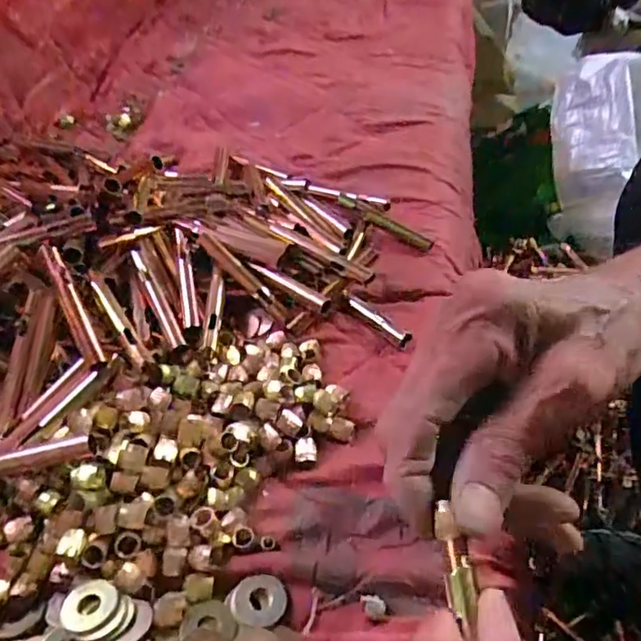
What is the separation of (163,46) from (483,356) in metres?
0.679

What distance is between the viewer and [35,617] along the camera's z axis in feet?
0.911

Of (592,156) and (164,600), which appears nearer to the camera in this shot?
(164,600)

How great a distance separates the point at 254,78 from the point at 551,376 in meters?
0.550

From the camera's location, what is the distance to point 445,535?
0.205 meters

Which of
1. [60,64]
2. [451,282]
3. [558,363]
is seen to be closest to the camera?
[558,363]

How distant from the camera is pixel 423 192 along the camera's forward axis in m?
0.498

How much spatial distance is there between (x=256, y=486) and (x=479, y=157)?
2.444 feet

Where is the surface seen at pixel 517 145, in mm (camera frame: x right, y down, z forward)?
(298, -265, 898)

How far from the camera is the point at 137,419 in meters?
0.320

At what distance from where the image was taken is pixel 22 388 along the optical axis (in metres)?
0.339

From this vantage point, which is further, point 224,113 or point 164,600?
point 224,113

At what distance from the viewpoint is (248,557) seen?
289 millimetres

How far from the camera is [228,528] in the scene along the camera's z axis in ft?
0.977

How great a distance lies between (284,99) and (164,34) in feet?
0.852

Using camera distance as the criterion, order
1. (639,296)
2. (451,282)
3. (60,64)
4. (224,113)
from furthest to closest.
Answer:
1. (60,64)
2. (224,113)
3. (451,282)
4. (639,296)

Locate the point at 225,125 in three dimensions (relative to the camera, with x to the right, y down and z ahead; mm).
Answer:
(-96, -197, 599)

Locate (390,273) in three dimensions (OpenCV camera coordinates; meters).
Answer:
(0.051, -0.034, 0.430)

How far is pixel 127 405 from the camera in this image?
1.063 feet

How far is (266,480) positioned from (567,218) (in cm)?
69.7

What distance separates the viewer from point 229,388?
13.71 inches

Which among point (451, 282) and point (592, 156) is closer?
point (451, 282)

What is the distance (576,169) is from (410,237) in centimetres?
47.2
